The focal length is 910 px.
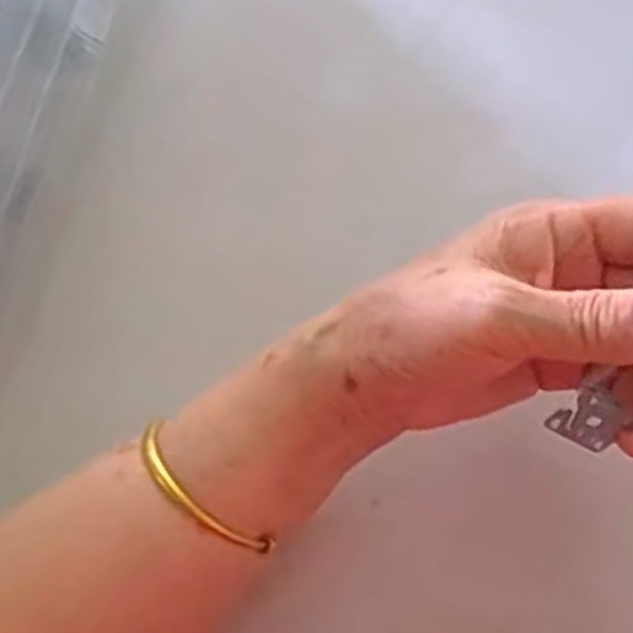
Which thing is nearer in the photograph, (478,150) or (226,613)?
(226,613)

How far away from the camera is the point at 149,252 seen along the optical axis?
44.9 cm

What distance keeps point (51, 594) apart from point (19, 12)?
0.800ft

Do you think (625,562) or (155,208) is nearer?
(625,562)

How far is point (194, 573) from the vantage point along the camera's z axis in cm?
35.2

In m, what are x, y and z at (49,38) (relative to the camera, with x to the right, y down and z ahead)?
(-0.119, -0.127, 0.435)

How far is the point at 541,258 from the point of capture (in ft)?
1.040

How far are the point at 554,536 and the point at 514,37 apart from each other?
0.245 m

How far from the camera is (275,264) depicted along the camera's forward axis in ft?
1.467

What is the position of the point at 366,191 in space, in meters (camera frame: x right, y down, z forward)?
(0.026, -0.062, 0.450)

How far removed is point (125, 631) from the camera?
1.146 ft

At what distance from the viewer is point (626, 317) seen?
28.8 cm

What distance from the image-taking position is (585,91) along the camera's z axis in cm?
43.2

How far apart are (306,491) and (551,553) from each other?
0.345 ft

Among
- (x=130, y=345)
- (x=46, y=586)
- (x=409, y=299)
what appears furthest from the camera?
(x=130, y=345)

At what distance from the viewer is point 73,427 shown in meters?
0.439

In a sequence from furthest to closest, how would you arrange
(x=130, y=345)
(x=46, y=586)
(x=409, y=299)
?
(x=130, y=345) → (x=46, y=586) → (x=409, y=299)

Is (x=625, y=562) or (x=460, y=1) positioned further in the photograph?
(x=460, y=1)

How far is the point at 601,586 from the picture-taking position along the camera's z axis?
1.193 ft

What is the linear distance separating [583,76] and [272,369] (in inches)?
8.68

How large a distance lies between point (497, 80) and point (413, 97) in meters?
0.043

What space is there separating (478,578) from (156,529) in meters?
0.131

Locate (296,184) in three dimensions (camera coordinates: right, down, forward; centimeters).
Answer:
(-0.8, -6.5, 45.4)
